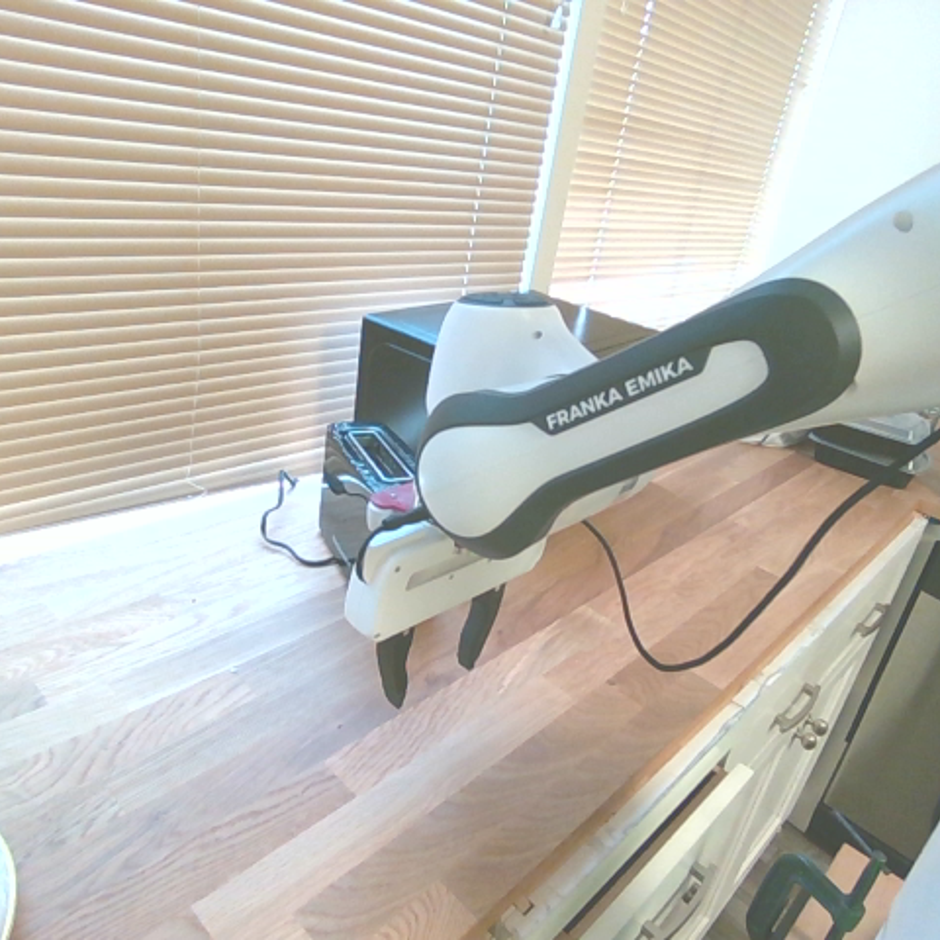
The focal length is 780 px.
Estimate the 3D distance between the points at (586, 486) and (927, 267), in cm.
18.2
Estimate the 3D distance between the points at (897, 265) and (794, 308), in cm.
4.7
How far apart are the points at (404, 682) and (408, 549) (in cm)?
14.2
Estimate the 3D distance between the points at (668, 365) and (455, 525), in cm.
15.6
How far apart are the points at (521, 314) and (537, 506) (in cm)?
15.8
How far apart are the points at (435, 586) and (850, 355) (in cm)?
36.0
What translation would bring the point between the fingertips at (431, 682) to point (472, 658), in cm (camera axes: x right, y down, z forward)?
3.6, -1.7, 1.7
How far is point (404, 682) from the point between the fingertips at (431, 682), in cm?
5.7
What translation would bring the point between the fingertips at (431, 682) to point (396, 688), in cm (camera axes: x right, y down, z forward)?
-2.6, -0.9, -5.0
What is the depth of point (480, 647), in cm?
71.1
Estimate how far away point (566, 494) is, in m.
0.417
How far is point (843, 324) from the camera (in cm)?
34.0
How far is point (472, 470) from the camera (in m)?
0.435
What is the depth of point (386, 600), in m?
0.572
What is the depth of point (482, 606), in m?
0.692
